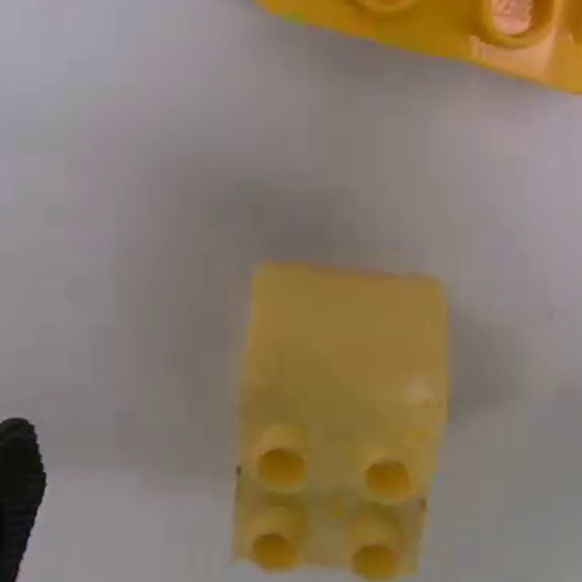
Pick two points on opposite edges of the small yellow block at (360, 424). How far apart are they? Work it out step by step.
Real size ≈ 2.9 cm
Edge pixels: (240, 414), (441, 432)
Size in the image = √((441 - 240)² + (432 - 414)²) = 202 px
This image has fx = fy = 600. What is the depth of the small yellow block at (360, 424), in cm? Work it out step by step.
Distance = focal length · real size / size in the image = 600 · 2.9 / 202 = 8.6 cm
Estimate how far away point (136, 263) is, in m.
0.11
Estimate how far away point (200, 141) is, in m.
0.10
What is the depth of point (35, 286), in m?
0.11
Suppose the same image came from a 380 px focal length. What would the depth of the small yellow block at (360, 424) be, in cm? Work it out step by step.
Distance = focal length · real size / size in the image = 380 · 2.9 / 202 = 5.5 cm
